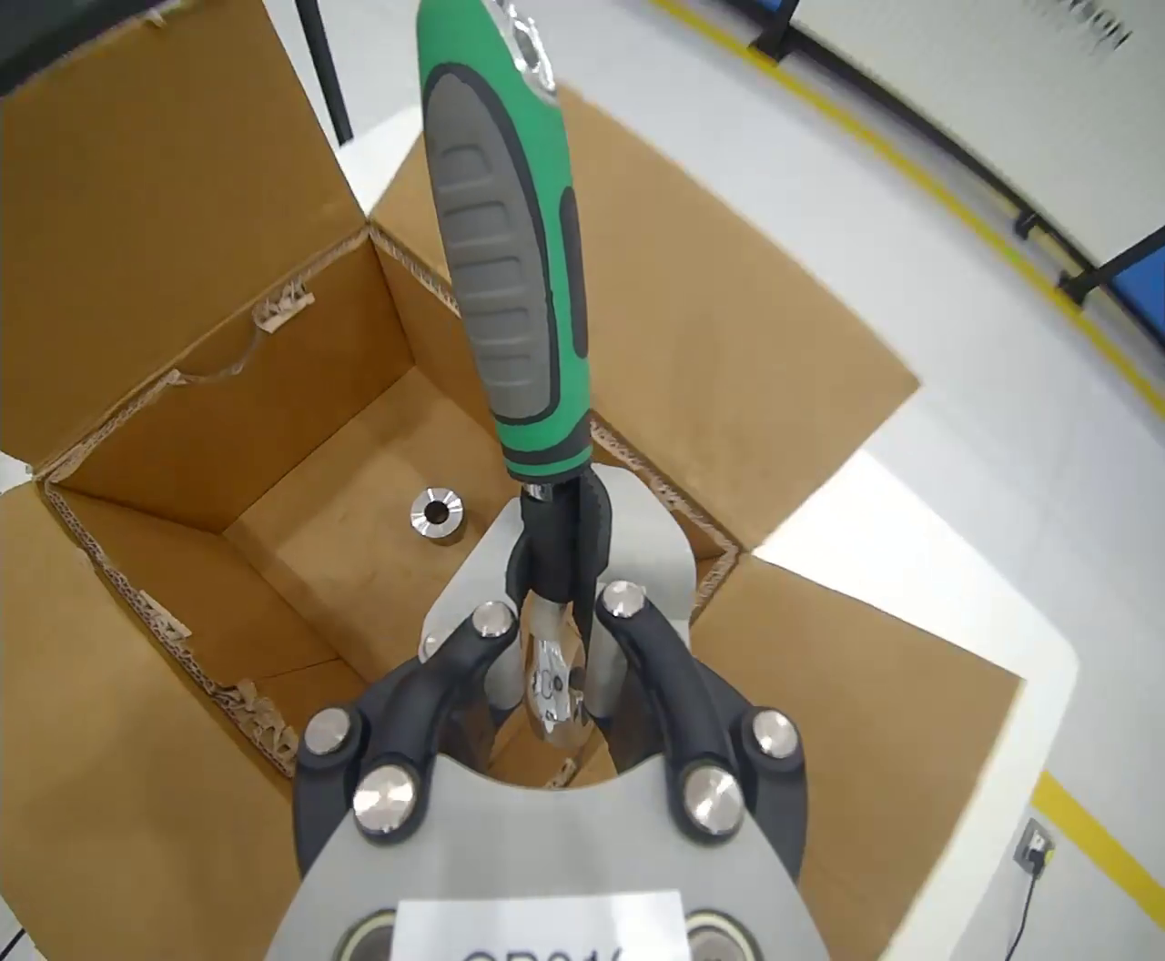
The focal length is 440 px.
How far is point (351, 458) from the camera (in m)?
0.381
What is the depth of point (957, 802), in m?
0.151
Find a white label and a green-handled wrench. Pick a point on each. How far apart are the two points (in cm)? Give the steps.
White label: at (604, 925), depth ≈ 4.8 cm
Green-handled wrench: at (495, 135), depth ≈ 6.2 cm
Difference across the image ≈ 10.2 cm
Depth difference = 6.2 - 4.8 = 1.4 cm
Straight-line distance = √(difference across the image² + depth difference²) = √(10.2² + 1.4²) = 10.3 cm
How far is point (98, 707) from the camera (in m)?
0.175
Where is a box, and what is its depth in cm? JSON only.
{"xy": [240, 379], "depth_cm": 27.0}
